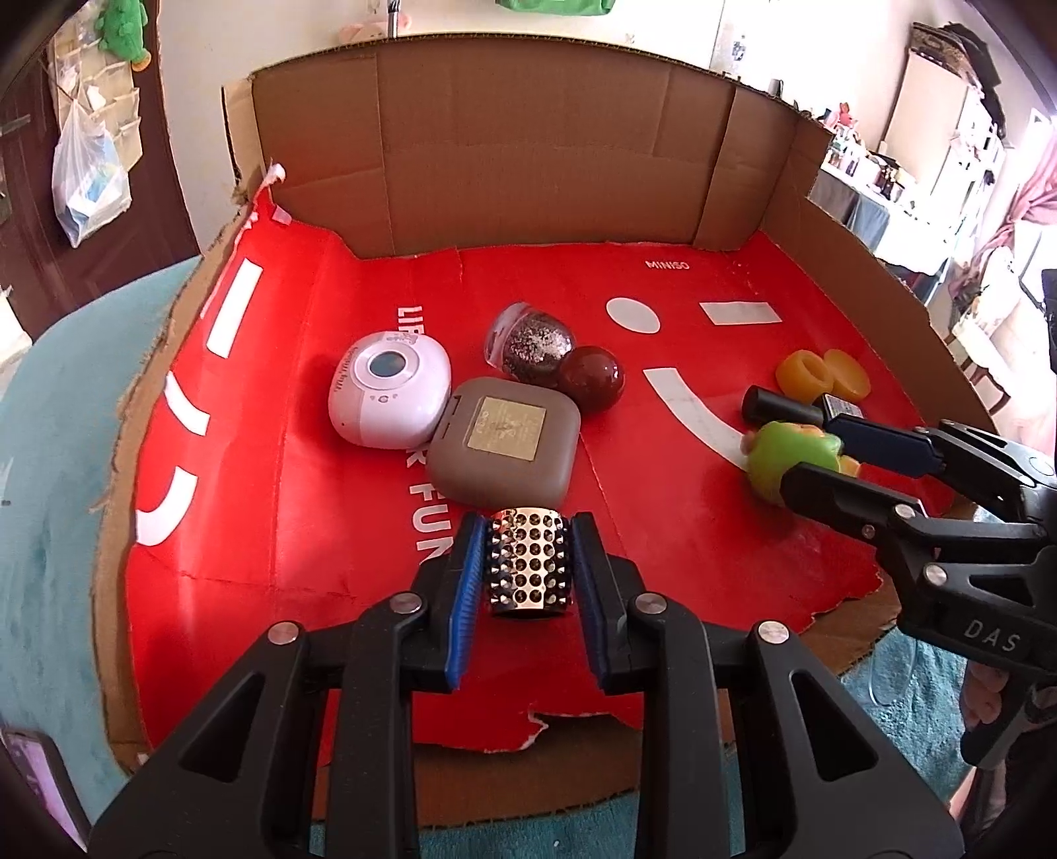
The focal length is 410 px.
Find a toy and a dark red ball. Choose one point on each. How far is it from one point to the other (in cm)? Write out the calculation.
Toy: pixel (779, 445), depth ≈ 13.3 cm
Dark red ball: pixel (588, 374), depth ≈ 15.2 cm
Difference in the image plane ≈ 7.8 cm
Depth difference = 15.2 − 13.3 = 1.9 cm
Straight-line distance = √(difference in the image plane² + depth difference²) = √(7.8² + 1.9²) = 8.0 cm
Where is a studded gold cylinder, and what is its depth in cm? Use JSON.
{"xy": [530, 573], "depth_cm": 10.4}
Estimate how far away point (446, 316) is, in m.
0.201
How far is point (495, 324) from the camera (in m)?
0.160
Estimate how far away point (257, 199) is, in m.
0.147
